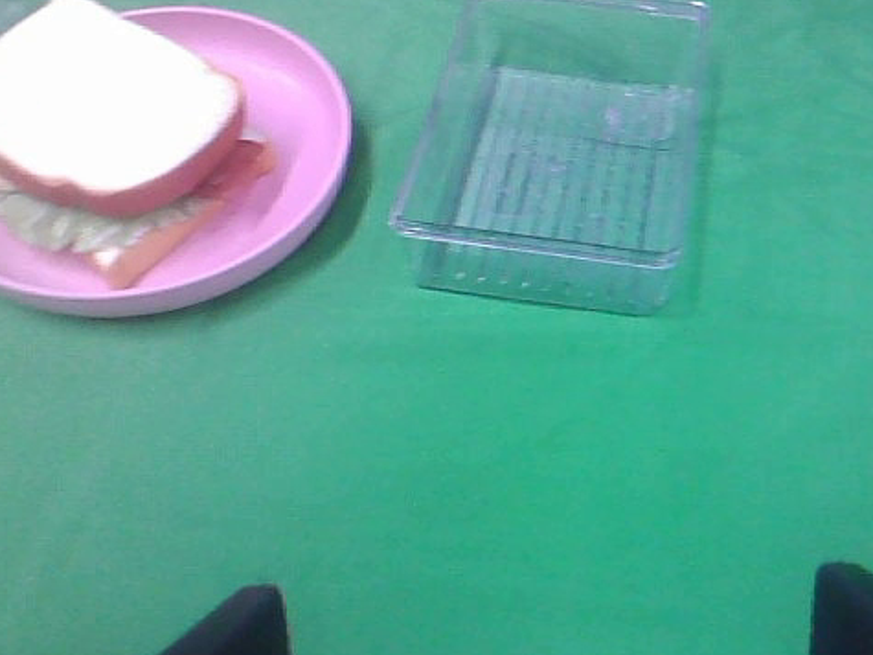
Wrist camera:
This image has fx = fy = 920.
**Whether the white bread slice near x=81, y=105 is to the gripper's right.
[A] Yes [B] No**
[B]

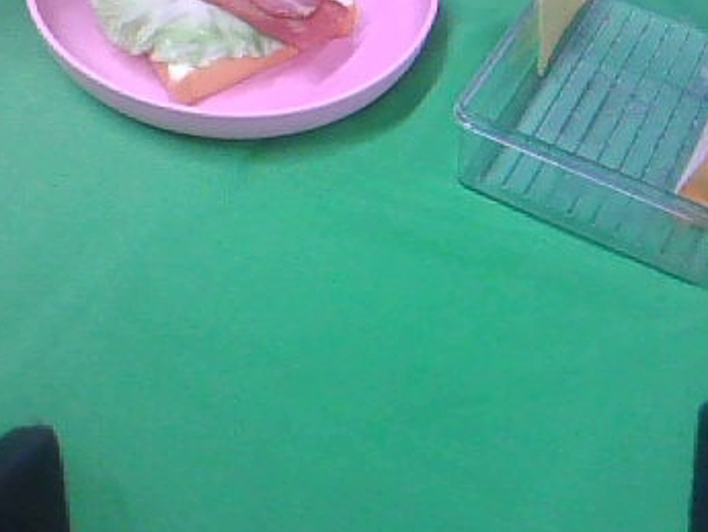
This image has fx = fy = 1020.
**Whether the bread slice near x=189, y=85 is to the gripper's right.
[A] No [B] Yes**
[A]

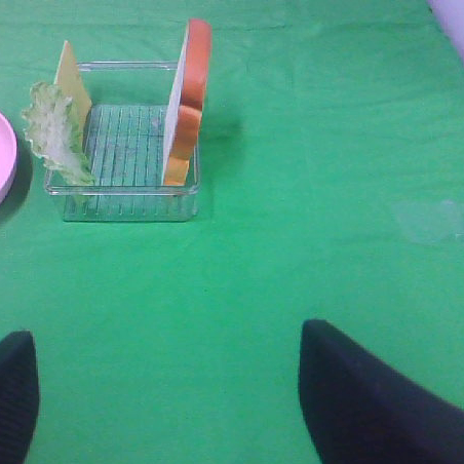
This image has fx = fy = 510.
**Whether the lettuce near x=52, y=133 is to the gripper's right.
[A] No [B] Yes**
[A]

